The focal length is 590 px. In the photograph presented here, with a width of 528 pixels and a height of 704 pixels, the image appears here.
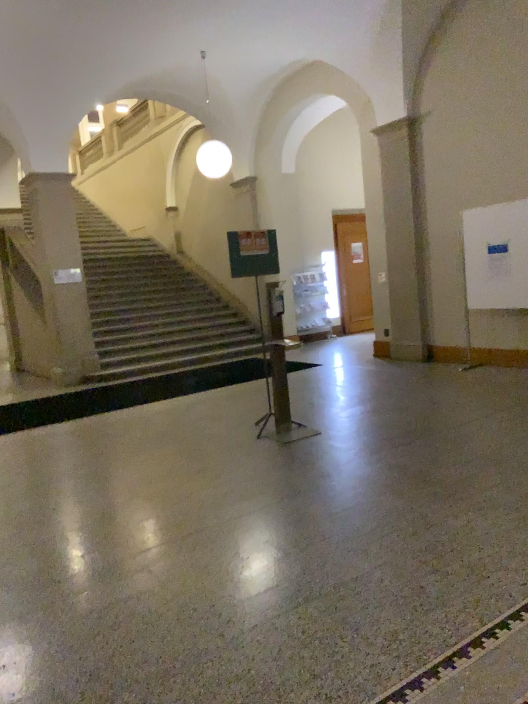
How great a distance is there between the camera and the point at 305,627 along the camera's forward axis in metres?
2.30

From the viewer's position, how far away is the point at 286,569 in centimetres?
277

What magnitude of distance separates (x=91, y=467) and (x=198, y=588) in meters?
2.30

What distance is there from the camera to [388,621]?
228 cm

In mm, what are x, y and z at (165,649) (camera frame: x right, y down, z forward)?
(-373, 1162, 2238)

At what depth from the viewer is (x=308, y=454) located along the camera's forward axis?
448 centimetres

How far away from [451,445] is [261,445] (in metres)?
1.49

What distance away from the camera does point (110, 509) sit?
3.75m

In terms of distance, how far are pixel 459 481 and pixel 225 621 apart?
1.86 m

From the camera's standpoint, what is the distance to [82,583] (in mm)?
2824

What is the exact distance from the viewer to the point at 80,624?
2.46 m

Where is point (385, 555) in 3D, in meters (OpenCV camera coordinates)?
(0.58, 1.01, 2.81)

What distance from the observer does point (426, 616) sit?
7.50ft

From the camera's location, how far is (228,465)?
174 inches

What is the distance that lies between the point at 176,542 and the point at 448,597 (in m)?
1.45

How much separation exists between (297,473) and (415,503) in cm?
97

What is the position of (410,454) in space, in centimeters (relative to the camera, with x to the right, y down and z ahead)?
(106, 79, 422)
